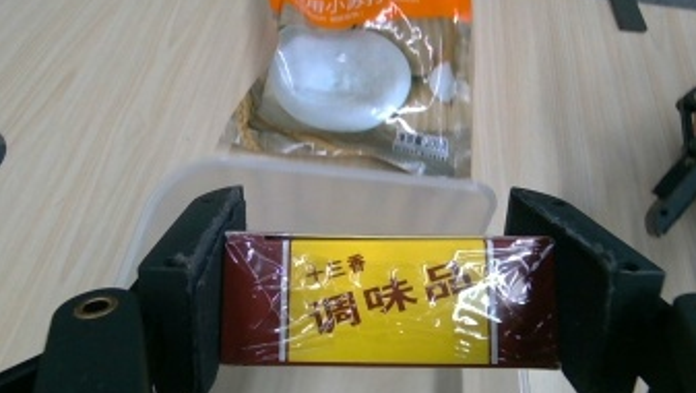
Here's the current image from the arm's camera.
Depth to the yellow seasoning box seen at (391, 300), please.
8.0 cm.

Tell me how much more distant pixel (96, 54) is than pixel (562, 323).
23.6 cm.

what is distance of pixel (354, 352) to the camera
7.9 cm.

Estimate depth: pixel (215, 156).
27.7 cm.

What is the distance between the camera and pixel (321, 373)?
21.7 cm.

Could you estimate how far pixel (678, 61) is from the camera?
34.8 cm.

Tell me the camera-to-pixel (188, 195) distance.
16.6 cm.

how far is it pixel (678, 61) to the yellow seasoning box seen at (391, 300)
38.5 cm.

